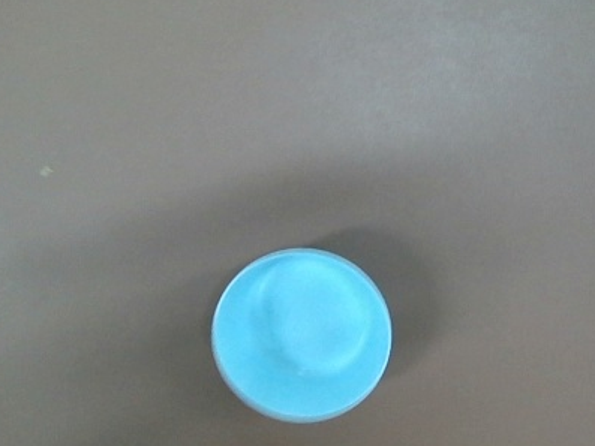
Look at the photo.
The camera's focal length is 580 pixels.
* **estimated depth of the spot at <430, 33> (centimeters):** 39.1
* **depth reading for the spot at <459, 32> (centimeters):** 38.8
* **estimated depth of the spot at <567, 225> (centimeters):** 39.8
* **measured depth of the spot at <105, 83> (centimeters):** 42.0
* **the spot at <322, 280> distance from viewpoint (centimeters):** 42.1
